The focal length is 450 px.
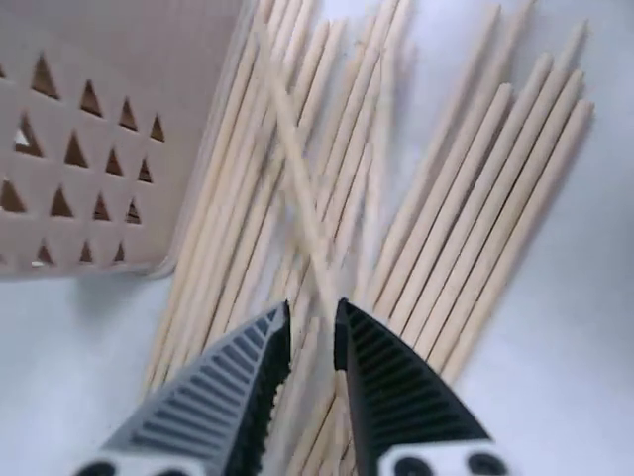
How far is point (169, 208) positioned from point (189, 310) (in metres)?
0.04

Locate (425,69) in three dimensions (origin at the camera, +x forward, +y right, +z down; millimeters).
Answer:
(159, 41, -57)

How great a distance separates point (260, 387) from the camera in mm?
102

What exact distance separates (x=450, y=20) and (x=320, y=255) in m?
0.09

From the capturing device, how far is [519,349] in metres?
0.15

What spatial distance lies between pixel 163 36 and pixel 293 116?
51 millimetres

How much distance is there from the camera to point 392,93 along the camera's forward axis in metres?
0.16

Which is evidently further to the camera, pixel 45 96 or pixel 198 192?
pixel 198 192

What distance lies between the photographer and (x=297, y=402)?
16.9 centimetres

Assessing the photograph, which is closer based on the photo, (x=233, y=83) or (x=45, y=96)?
(x=45, y=96)

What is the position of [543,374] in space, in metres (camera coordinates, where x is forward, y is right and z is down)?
(0.148, 0.077, 0.046)

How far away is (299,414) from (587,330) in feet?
0.34

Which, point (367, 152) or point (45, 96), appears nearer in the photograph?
point (45, 96)

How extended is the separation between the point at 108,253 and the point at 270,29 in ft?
0.33

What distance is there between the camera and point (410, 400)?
9.5 cm

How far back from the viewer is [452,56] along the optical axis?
15.6 centimetres

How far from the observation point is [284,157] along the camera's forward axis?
17.1 centimetres

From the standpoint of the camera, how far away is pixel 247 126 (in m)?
0.17

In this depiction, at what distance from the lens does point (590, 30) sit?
0.473 feet

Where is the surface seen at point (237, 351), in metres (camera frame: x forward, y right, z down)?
(0.112, -0.018, 0.030)

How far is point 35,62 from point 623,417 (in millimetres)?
198
